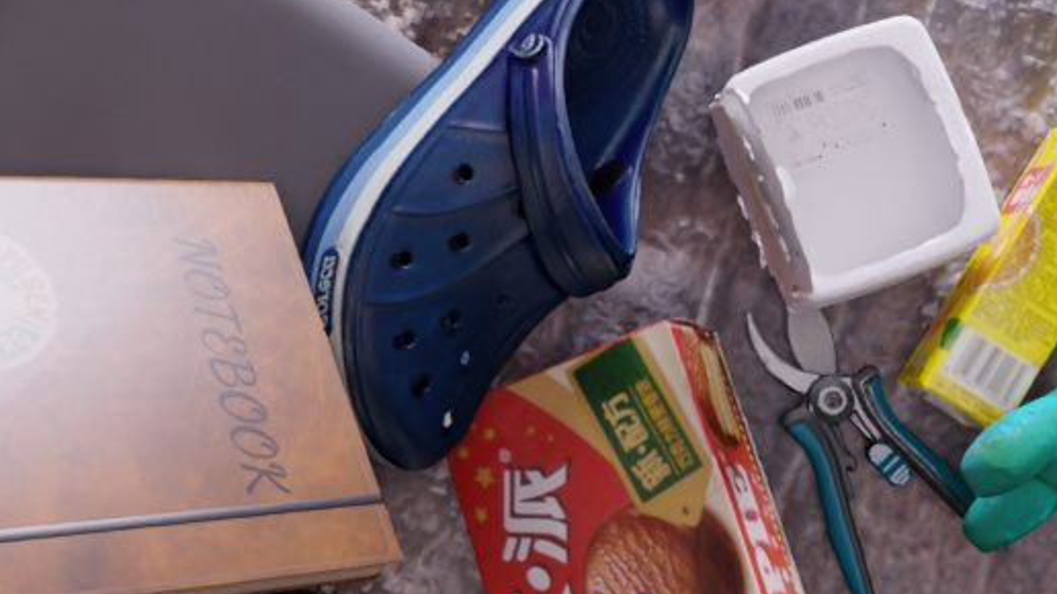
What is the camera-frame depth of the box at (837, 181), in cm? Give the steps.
Edge pixels: (807, 43), (902, 283)
True span across the line of sight ≈ 10.4 cm
Span in the image = √((902 - 807)² + (283 - 43)²) = 258 px
Focal length ≈ 1880 px
Distance from the camera = focal length × true span / span in the image = 1880 × 10.4 / 258 = 75.8 cm
